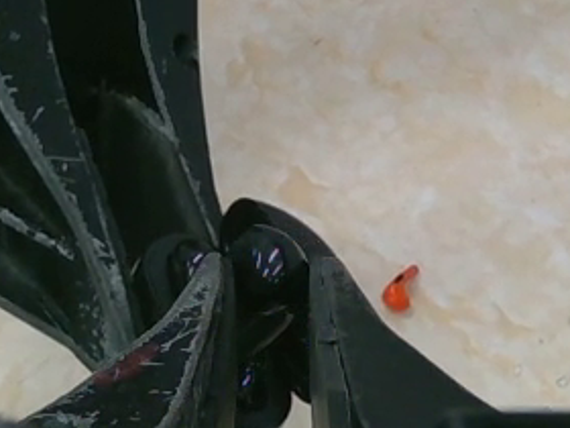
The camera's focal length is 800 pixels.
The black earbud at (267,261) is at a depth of 6 in.
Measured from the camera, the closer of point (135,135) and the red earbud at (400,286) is point (135,135).
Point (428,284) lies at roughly 18 in from the camera.
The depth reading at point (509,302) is 18 in.
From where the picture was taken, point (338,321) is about 4 in away.
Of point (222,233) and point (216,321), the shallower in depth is point (216,321).
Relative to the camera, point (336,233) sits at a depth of 19 in.
